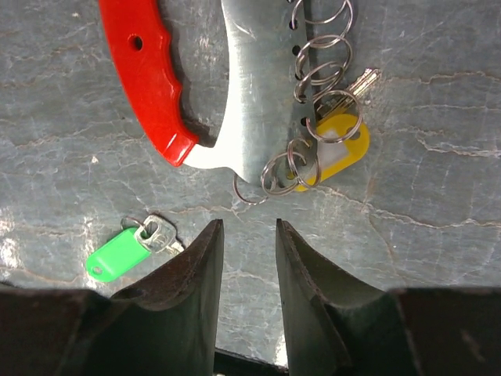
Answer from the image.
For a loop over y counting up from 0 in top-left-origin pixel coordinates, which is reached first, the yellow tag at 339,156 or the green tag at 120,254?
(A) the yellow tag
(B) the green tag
(A) the yellow tag
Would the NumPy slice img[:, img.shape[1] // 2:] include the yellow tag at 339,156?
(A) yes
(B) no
(A) yes
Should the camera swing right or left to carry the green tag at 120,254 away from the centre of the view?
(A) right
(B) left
(A) right
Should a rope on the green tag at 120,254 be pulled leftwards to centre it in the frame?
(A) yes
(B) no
(B) no
